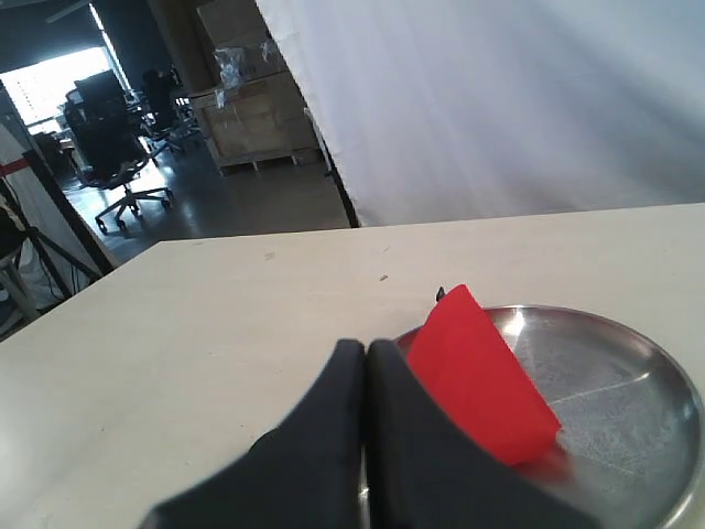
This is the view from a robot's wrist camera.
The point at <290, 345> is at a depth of 59 cm.
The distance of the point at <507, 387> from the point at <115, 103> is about 450 cm.
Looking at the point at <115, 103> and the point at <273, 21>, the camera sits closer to the point at <273, 21>.
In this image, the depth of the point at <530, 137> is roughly 106 cm.
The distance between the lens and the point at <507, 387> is 39 cm.
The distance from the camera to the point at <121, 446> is 52 cm.
